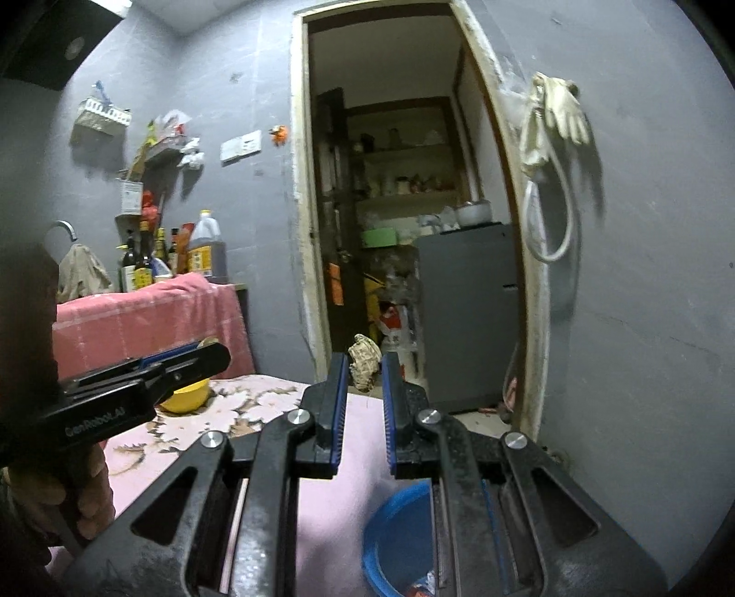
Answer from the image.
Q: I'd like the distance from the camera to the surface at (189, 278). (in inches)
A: 25.2 inches
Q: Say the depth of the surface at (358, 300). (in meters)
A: 1.676 meters
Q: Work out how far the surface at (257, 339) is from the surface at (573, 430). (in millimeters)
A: 1102 millimeters
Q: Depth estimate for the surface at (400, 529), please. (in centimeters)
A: 29.6 centimeters
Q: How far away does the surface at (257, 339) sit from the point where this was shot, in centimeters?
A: 89.9 centimeters
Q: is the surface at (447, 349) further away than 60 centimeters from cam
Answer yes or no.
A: yes
